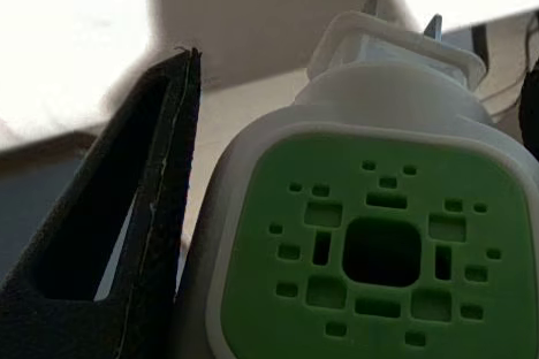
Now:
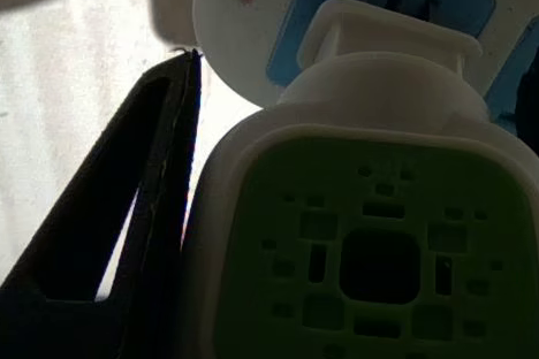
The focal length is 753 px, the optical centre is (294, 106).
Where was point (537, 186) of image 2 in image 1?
on the gripper
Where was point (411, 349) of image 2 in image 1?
on the gripper
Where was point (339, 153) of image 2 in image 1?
on the gripper
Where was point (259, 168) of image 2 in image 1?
on the gripper
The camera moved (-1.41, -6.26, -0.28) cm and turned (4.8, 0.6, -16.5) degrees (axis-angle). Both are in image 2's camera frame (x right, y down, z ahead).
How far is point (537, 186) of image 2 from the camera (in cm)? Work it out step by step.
In image 1: it moves with the camera, so can't triangulate
Depth by eye ~ 8.8 cm
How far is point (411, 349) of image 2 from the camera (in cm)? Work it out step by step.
In image 1: it moves with the camera, so can't triangulate
Depth by eye ~ 7.7 cm
